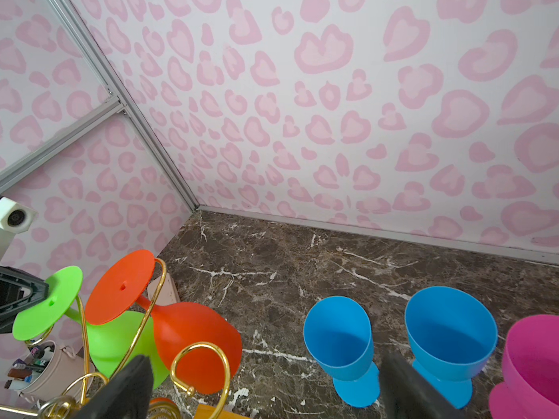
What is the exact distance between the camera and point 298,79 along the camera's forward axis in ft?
1.654

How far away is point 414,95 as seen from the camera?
43.4 cm

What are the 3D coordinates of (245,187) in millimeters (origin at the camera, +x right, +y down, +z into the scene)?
(-104, -59, 795)

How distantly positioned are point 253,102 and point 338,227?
13.33 inches

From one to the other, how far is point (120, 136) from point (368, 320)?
0.799 metres

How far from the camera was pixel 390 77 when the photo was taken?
43.3 cm

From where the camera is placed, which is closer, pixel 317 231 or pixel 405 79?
pixel 405 79

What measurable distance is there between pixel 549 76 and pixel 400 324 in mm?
378

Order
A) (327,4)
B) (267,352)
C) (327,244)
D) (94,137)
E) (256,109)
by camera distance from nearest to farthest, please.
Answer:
(327,4) < (267,352) < (256,109) < (327,244) < (94,137)

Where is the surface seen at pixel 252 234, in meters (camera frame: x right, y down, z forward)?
(-0.079, 0.068, 0.758)

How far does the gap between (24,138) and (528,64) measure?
3.066 ft

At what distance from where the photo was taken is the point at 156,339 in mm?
278

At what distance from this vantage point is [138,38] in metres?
0.609

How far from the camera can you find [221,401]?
15.8cm

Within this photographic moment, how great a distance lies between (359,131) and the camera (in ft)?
1.683

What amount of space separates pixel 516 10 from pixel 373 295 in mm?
426

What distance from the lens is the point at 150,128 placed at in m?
0.814

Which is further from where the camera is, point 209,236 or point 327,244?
point 209,236

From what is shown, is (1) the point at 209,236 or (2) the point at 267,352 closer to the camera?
(2) the point at 267,352

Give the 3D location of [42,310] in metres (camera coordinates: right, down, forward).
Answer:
(-0.236, 0.095, 0.251)

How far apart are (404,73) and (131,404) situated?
484 mm

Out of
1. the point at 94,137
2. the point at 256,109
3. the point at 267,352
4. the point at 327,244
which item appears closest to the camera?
the point at 267,352

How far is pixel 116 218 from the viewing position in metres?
0.783
